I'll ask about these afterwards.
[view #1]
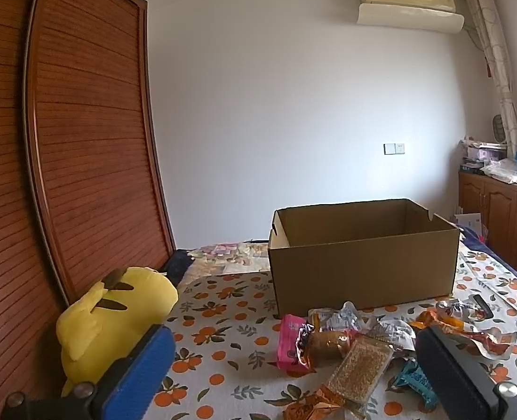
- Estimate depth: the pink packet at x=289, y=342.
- 0.326 m.
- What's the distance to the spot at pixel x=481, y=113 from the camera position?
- 1.829 m.
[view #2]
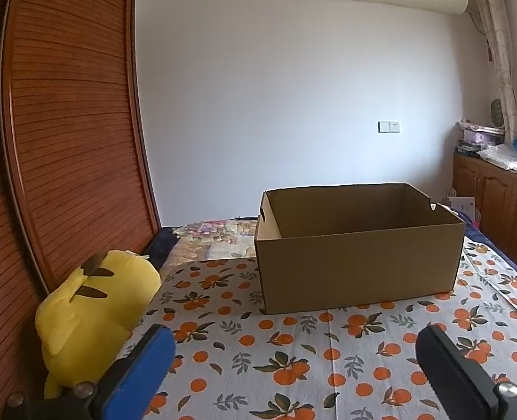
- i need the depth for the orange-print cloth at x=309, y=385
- 0.272 m.
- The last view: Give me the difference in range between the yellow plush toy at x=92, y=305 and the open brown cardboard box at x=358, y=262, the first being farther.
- 0.198 m.
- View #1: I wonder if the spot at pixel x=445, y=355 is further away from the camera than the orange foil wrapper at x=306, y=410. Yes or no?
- No.
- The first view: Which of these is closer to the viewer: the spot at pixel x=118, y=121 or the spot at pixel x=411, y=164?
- The spot at pixel x=118, y=121.
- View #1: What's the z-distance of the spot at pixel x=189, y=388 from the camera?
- 0.308 m.
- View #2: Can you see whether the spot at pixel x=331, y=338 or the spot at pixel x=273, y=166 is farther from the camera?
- The spot at pixel x=273, y=166.
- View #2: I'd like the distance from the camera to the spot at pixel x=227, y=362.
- 0.321 m.
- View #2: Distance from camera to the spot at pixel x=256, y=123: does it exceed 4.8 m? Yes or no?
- No.
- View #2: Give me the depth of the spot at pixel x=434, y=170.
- 2.020 m.
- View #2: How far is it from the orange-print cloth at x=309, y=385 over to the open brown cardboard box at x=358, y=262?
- 0.172 m.
